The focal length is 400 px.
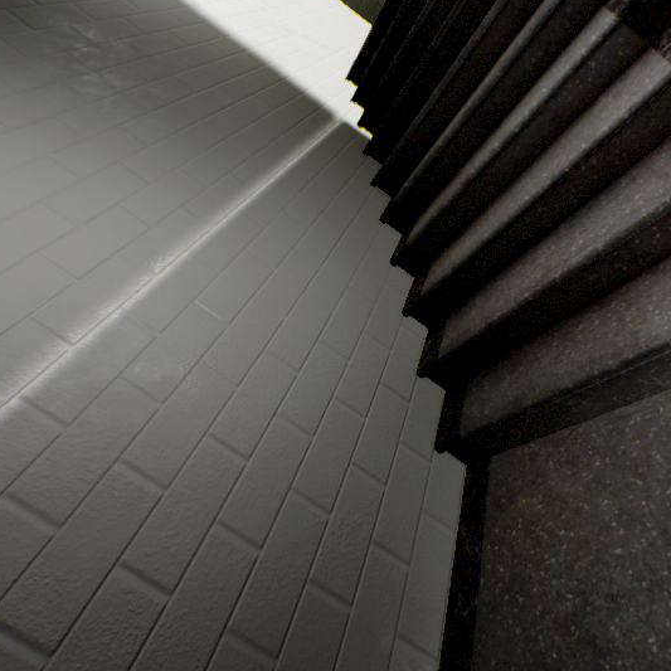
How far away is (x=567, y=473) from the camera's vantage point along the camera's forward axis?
1.32 m

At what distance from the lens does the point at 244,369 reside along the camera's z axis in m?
1.52

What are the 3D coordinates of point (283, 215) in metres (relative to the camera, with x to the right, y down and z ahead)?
(-0.27, -0.63, 2.06)

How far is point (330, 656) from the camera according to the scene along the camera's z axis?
1.21 m

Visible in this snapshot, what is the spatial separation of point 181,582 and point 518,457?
1.19m

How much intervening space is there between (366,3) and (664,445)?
524 centimetres

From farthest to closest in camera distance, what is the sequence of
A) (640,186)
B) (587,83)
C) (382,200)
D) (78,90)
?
1. (382,200)
2. (78,90)
3. (587,83)
4. (640,186)

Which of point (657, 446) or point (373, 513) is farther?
point (373, 513)

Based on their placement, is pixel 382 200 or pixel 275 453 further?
pixel 382 200

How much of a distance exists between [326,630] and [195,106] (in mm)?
2469

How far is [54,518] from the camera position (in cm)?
105

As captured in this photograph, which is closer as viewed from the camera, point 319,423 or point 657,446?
point 657,446

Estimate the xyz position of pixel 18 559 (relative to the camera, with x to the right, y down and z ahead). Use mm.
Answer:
(-758, 530, 986)

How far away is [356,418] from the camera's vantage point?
1.65m

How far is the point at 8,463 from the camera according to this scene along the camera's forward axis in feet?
3.47

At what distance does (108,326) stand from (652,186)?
5.77 ft

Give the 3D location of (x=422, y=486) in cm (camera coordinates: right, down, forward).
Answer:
(34, 59, 164)

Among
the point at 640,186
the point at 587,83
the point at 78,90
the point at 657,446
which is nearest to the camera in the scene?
the point at 657,446

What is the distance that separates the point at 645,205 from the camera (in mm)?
1156

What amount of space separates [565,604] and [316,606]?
2.22 ft

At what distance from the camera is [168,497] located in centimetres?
120

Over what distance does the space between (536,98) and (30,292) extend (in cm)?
196

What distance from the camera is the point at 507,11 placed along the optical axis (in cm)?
183
